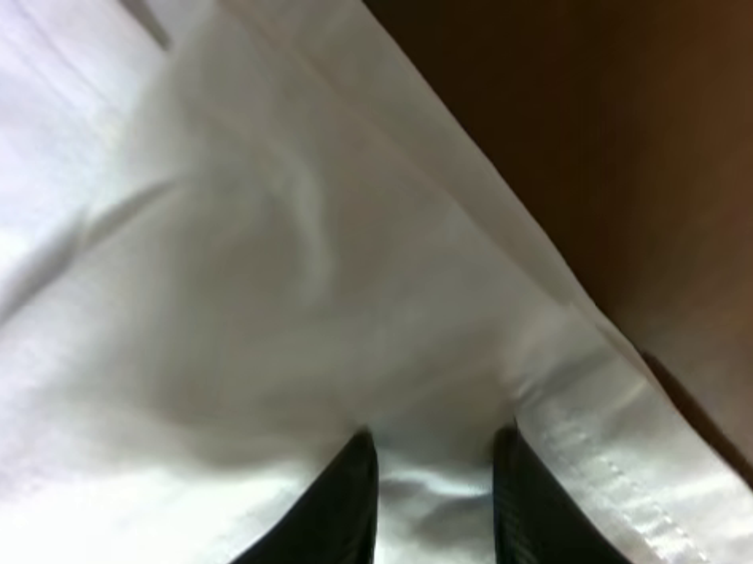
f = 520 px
How far away does the white fabric at (312, 287) sit from the point where this was shot?
A. 89 mm B. 42 mm
-> A
Test item: indicate whether the white fabric at (312, 287) is located left or right of the gripper.
A. left B. right
-> A
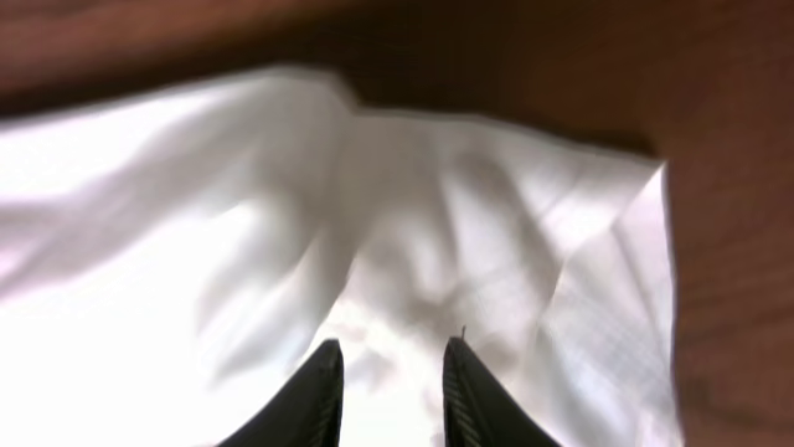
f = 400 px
How far away does the white fabric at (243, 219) sit from the point where this was shot?
A. 165 mm B. 325 mm C. 456 mm D. 231 mm
-> A
Test item: indicate whether the white fabric is located left or right of the gripper.
A. right B. left
-> B
